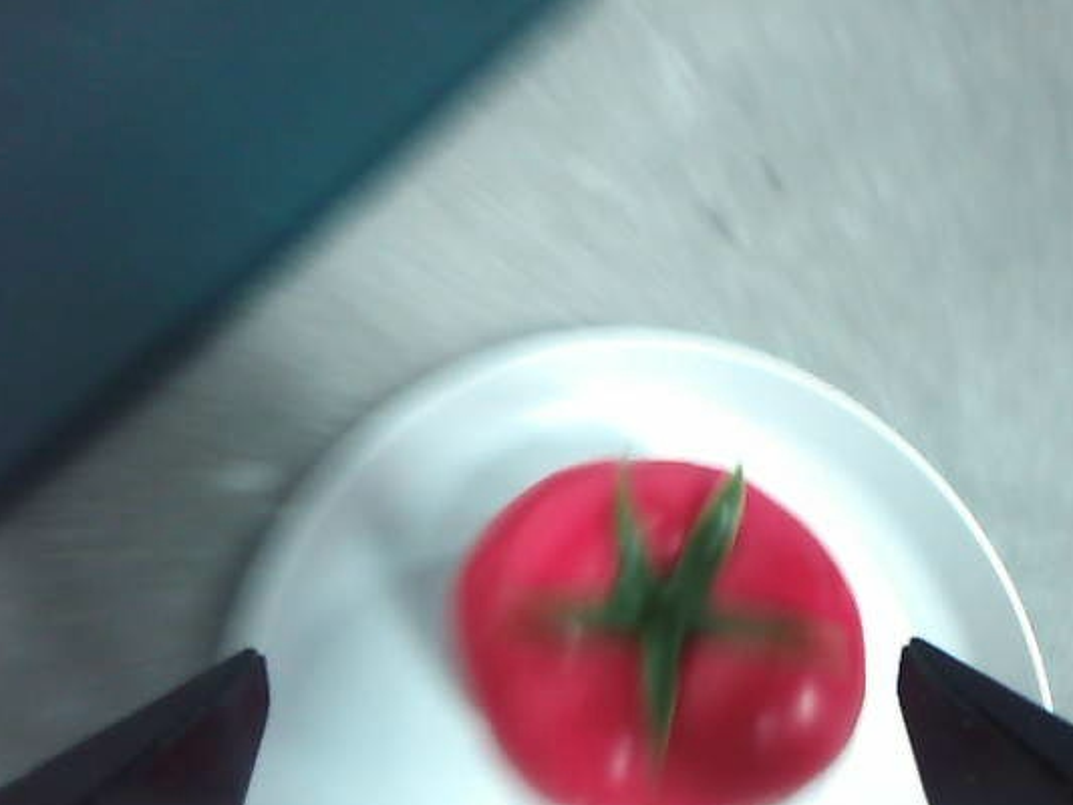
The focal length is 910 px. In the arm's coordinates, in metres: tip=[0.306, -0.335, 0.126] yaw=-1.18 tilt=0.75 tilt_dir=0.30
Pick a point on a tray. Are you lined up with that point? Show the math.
Tray: pixel (151, 190)
Spot straight below the gripper: (573, 708)
Error right in the image ≈ -0.108 m
Error up in the image ≈ 0.136 m
Image right, in the arm's axes = (cos(yaw), sin(yaw)) = (cos(-1.18), sin(-1.18)) = (0.381, -0.925)
Image up, in the arm's axes = (-sin(yaw), cos(yaw)) = (0.925, 0.381)
Move = error right * image right + error up * image up = -0.108 * (0.381, -0.925) + 0.136 * (0.925, 0.381) = (0.085, 0.152) m
Target = tip + move = (0.306, -0.335) + (0.085, 0.152) = (0.391, -0.183) m
Distance to move = sqrt(0.085^2 + 0.152^2) = 0.174 m
Lined up (within 0.02 m)? 0.174 >= 0.02, so no
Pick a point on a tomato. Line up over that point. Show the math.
Tomato: pixel (665, 642)
Spot straight below the gripper: (573, 708)
Error right in the image ≈ 0.016 m
Error up in the image ≈ 0.011 m
Image right, in the arm's axes = (cos(yaw), sin(yaw)) = (cos(-1.18), sin(-1.18)) = (0.381, -0.925)
Image up, in the arm's axes = (-sin(yaw), cos(yaw)) = (0.925, 0.381)
Move = error right * image right + error up * image up = 0.016 * (0.381, -0.925) + 0.011 * (0.925, 0.381) = (0.016, -0.011) m
Target = tip + move = (0.306, -0.335) + (0.016, -0.011) = (0.322, -0.346) m
Distance to move = sqrt(0.016^2 + (-0.011)^2) = 0.019 m
Lined up to begin with (within 0.02 m)? 0.019 < 0.02, so yes
